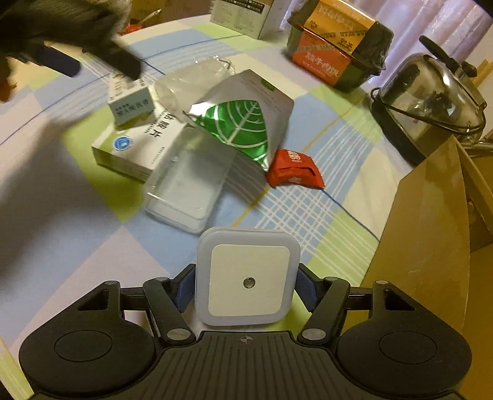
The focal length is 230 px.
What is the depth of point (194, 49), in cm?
32.7
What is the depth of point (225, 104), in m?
0.181
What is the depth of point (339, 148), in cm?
30.2
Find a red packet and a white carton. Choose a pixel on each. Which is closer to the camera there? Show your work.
Red packet: pixel (294, 169), depth ≈ 23.7 cm
White carton: pixel (243, 15), depth ≈ 36.5 cm
Comparison: 23.7 < 36.5
Closer: red packet
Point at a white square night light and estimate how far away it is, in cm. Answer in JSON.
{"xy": [248, 277], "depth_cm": 12.0}
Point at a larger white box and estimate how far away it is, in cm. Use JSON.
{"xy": [135, 147], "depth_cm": 18.2}
